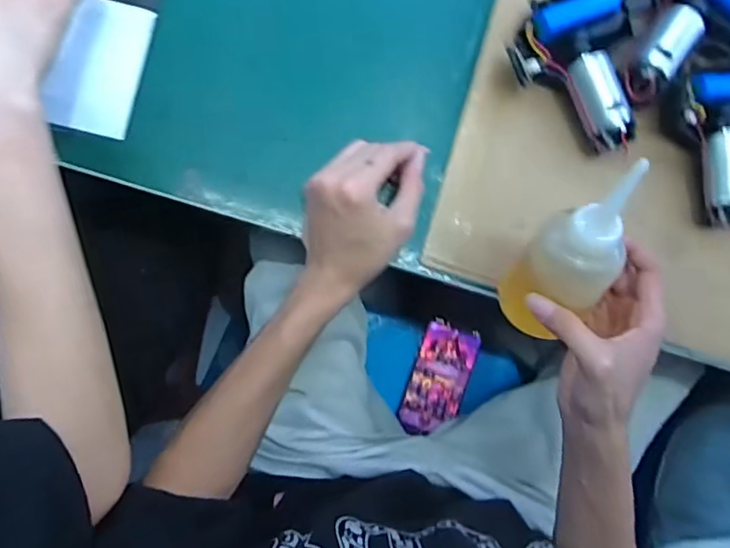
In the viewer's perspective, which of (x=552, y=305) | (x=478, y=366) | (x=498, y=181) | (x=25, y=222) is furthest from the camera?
(x=478, y=366)

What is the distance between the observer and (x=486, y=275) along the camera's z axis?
45.5 centimetres

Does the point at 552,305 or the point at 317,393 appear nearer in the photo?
the point at 552,305

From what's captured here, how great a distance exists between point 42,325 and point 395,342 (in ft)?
1.543

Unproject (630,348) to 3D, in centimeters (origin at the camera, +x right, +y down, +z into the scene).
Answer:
(17.6, 4.9, 37.3)

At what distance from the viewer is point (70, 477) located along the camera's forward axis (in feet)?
1.044

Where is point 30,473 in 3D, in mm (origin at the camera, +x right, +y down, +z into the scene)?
(-179, 107, 300)

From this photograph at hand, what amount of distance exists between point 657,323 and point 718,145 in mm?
196

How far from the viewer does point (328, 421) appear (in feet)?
1.883

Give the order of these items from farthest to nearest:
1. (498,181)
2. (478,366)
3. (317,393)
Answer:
(478,366)
(317,393)
(498,181)

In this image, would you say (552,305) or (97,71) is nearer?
(552,305)

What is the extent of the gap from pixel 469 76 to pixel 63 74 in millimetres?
339

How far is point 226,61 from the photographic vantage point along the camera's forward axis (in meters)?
0.500

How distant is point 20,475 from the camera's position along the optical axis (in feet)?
0.971

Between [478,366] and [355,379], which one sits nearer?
[355,379]

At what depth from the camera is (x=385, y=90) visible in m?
0.522

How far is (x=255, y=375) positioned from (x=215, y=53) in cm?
28.3

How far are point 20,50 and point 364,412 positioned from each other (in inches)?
17.69

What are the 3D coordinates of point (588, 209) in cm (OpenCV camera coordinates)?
(13.1, -3.8, 32.9)

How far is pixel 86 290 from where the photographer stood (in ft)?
1.184

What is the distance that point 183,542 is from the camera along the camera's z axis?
0.369 metres

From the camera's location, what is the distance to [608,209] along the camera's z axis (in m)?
0.322

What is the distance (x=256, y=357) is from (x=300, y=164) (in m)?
0.204
